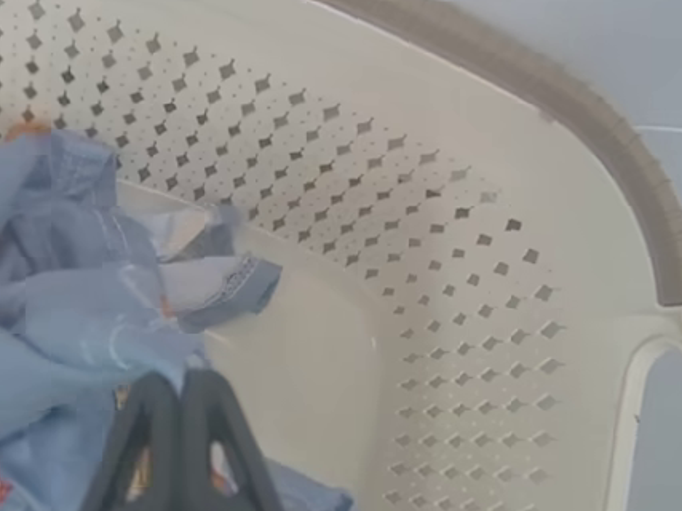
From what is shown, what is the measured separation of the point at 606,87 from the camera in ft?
0.847

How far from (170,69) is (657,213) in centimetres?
15.5

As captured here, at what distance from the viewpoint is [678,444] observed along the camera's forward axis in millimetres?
411

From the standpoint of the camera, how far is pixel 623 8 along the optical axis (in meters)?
0.221

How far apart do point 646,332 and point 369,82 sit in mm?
110

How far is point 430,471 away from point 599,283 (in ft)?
0.330

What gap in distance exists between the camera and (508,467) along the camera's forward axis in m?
0.276

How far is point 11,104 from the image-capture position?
274 millimetres

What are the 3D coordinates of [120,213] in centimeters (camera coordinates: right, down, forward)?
(-8.7, -1.6, 29.8)

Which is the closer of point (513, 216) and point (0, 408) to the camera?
point (0, 408)

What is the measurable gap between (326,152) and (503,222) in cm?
6.6

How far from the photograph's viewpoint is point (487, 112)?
251 millimetres

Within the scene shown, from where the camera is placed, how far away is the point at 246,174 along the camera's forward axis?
0.310 meters

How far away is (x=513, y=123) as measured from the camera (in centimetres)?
25.2

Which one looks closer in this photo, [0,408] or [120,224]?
[0,408]

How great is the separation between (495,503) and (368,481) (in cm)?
7.1

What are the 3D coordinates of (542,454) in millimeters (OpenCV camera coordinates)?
(63, 64, 266)

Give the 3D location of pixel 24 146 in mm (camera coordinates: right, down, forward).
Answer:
(-109, -37, 255)

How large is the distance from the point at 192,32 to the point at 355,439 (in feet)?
0.596

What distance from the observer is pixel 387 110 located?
259 mm
